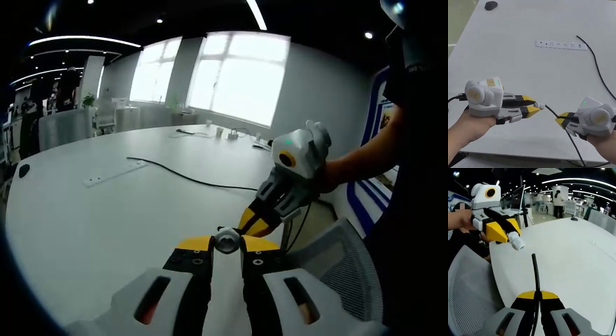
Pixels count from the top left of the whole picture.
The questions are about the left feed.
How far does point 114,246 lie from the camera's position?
21.5cm

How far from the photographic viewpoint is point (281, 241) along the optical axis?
0.356 meters

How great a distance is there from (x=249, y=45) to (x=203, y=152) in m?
2.592

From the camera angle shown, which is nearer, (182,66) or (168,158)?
(168,158)

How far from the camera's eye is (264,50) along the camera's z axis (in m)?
1.965

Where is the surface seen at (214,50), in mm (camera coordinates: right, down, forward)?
(-265, -2529, 2363)

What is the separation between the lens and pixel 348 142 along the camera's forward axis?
1.737 meters

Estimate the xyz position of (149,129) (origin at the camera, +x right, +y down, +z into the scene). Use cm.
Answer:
(-67.1, -35.0, 113.6)

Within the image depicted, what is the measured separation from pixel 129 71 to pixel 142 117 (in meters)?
3.890

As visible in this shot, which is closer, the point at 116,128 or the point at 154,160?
the point at 154,160

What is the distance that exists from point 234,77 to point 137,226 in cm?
281.5

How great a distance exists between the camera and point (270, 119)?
7.672 feet

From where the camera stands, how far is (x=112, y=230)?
246 mm

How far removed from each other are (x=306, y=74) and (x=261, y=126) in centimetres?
124.4

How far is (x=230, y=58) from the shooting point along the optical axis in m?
2.281

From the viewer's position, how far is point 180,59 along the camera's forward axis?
8.780ft

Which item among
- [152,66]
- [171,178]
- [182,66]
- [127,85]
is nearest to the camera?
[171,178]

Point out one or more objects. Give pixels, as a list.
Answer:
- windows [230, 77]
